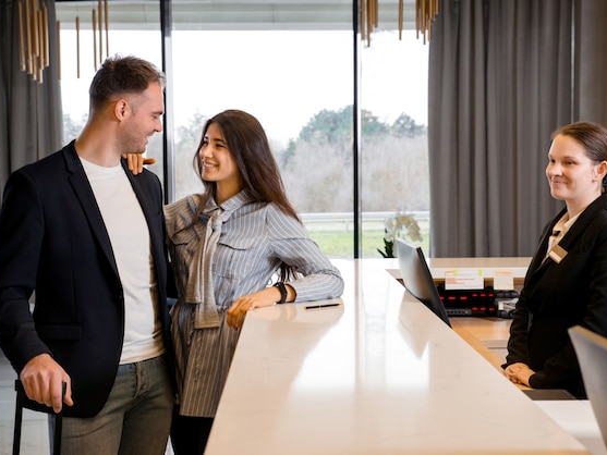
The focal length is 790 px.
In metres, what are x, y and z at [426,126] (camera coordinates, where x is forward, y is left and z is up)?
(6.78, -1.05, 0.86)

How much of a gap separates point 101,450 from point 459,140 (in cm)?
523

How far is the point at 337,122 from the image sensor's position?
22.7ft

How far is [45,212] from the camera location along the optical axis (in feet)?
5.99

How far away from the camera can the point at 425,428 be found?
114 cm

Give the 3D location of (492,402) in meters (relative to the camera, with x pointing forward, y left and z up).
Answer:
(1.25, -0.30, -0.28)

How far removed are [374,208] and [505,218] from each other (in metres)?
1.11

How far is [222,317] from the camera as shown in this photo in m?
2.06

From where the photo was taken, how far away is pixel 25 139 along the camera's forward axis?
682cm

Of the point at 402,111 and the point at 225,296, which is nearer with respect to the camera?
the point at 225,296

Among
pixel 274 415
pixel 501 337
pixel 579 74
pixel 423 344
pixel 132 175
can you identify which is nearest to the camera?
pixel 274 415

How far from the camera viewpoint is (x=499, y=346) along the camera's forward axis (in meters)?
3.14

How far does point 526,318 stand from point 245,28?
495cm

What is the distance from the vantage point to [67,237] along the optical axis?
1.85 metres

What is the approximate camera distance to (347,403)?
4.13 ft

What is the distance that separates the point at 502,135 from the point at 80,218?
209 inches

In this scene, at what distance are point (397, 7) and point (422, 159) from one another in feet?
4.29

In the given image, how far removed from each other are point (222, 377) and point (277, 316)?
8.3 inches

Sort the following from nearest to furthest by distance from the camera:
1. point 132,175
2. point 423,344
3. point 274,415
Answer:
point 274,415 → point 423,344 → point 132,175

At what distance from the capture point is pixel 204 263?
2.06m

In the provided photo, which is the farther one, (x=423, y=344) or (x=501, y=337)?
(x=501, y=337)

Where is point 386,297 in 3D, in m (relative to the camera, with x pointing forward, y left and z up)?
(2.36, -0.25, -0.21)

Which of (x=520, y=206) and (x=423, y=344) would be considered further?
(x=520, y=206)
